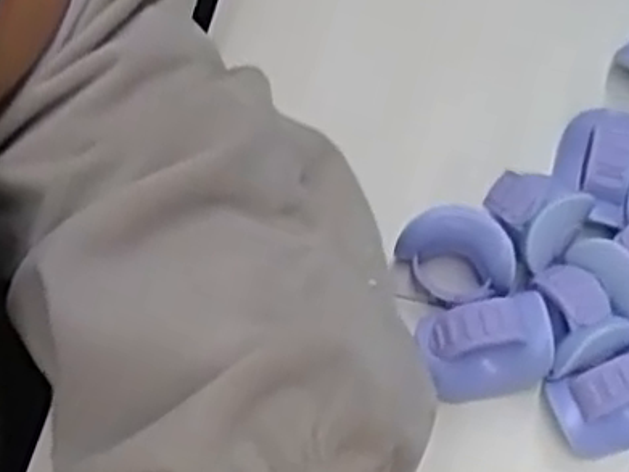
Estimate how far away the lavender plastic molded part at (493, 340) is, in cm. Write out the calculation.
Opposite edges: (426, 362), (553, 334)
Real size ~ 4.1 cm
Size in pixels = sqrt((553 - 426)**2 + (362 - 334)**2) = 130 px
Focal length ~ 960 px
Distance = focal length * real size / size in pixels = 960 * 4.1 / 130 = 30.3 cm
